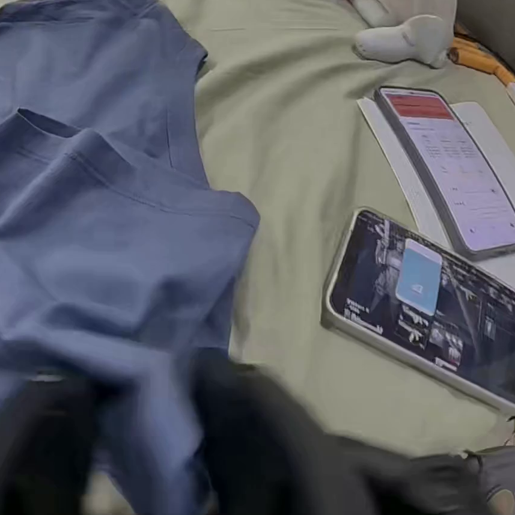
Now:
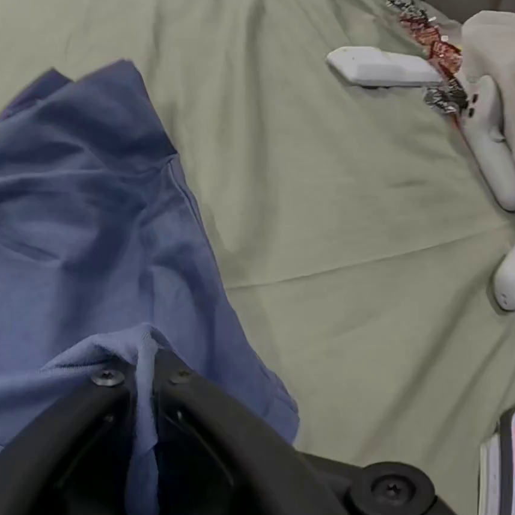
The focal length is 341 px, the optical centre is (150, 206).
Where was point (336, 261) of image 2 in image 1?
[236, 23]
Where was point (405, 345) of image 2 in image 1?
[278, 46]
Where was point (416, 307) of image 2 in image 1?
[286, 38]
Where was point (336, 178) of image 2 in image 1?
[243, 5]
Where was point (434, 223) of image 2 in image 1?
[308, 21]
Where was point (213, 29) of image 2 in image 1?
out of view
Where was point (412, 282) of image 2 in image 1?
[285, 32]
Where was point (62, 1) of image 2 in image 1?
out of view
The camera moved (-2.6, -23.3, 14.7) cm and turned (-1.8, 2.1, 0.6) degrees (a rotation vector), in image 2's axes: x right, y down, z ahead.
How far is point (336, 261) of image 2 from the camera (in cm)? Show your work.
Same point in image 1: (236, 23)
Lens distortion: too large to triangulate
Estimated depth ≈ 16.9 cm
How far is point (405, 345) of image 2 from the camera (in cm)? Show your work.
Same point in image 1: (278, 46)
Lens distortion: too large to triangulate
Estimated depth ≈ 13.7 cm
